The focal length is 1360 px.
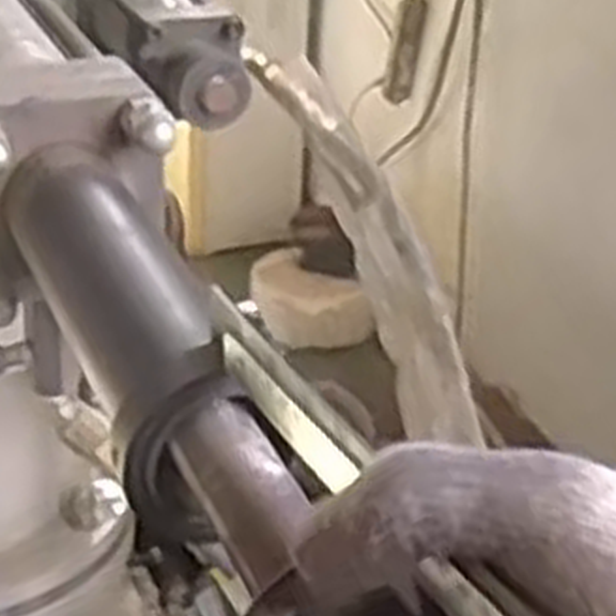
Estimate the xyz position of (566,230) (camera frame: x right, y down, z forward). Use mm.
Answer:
(436, -133, 2360)

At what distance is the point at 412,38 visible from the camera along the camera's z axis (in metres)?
2.799

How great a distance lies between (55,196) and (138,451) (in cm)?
19.7

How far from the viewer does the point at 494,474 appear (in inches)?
13.15

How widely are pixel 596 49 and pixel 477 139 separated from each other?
382 mm

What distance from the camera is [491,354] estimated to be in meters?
2.624

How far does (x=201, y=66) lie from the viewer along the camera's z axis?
2.774ft

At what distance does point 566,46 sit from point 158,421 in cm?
198.7

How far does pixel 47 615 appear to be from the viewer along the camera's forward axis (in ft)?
4.181

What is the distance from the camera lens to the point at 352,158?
93.9 centimetres

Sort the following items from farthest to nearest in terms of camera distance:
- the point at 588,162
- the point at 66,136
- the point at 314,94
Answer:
the point at 588,162, the point at 314,94, the point at 66,136

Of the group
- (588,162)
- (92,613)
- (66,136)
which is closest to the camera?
(66,136)

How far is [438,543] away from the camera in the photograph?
33.5 cm

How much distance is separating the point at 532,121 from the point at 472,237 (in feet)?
0.936

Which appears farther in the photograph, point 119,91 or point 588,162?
point 588,162

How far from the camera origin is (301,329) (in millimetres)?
2980

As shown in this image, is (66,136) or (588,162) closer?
(66,136)

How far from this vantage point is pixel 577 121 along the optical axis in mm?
2329

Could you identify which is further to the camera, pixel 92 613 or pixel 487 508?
pixel 92 613

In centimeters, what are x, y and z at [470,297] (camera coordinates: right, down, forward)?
(30.7, -2.0, 263.1)

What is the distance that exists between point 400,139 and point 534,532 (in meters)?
2.580

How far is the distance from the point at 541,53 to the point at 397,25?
50.3 centimetres

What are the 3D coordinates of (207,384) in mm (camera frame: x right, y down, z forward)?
(-34, 26, 463)
